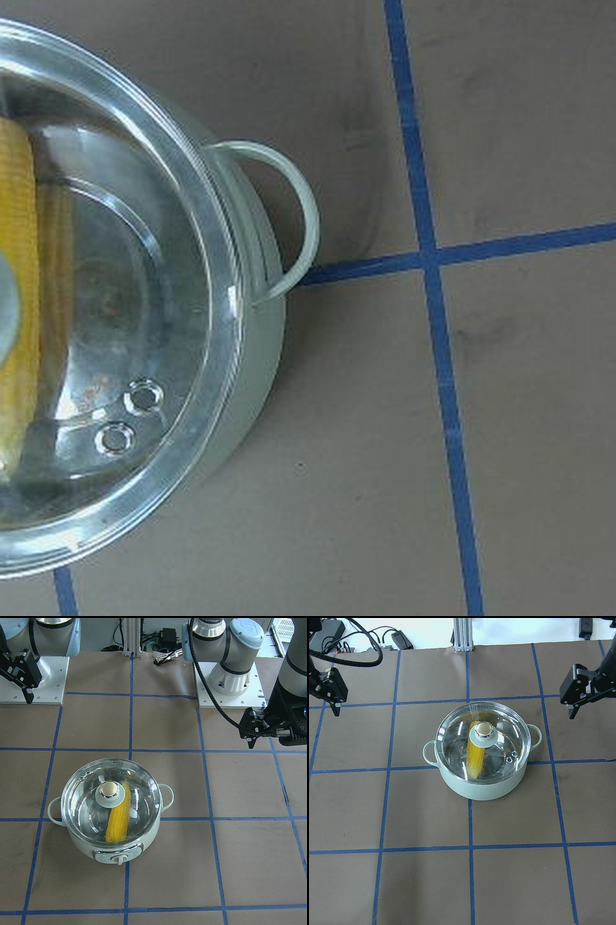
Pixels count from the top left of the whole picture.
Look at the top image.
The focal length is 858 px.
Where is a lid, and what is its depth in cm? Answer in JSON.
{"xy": [119, 279], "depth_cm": 41.9}
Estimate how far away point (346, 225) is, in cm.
49.3
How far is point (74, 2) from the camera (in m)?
0.479
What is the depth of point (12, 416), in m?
0.397
